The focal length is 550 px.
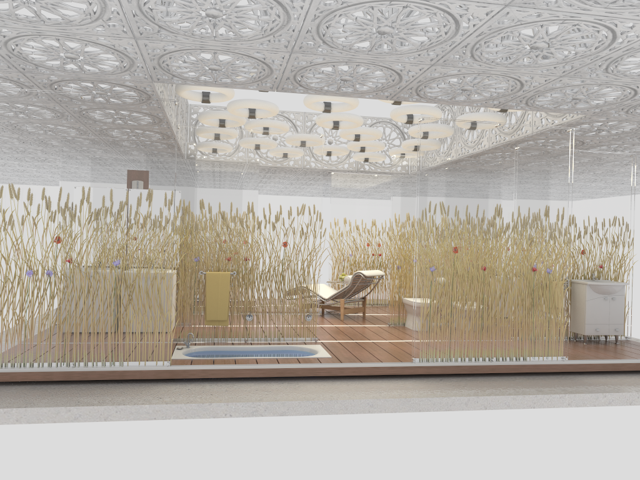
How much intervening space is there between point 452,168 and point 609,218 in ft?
10.3

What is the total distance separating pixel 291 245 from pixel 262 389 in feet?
6.82

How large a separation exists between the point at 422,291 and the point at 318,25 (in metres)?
3.04

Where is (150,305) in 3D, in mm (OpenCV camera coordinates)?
(-1637, 639, 5368)

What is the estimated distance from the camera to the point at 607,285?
7229mm

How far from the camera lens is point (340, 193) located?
35.5ft

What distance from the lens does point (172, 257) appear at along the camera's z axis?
5.40 metres

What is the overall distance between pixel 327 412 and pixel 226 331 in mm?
2155

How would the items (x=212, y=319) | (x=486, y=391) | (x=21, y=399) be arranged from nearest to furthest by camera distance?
(x=21, y=399) < (x=486, y=391) < (x=212, y=319)

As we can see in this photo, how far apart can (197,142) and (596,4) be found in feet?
14.9

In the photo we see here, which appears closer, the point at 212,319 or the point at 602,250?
the point at 212,319

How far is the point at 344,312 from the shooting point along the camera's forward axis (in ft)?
29.3

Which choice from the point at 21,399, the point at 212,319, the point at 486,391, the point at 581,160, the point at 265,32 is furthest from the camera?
the point at 581,160

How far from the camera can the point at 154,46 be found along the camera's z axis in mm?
4445

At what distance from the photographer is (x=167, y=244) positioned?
539 cm

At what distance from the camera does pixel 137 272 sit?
535 cm

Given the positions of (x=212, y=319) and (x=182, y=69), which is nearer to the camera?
(x=182, y=69)

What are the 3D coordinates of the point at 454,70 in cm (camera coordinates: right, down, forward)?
(119, -150, 491)

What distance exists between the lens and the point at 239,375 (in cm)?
555

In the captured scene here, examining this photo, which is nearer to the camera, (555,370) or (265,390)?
(265,390)

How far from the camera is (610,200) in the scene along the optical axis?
25.2ft

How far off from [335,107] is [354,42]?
10.4ft

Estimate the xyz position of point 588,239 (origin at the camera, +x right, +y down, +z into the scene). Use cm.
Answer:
(369, 0, 761)
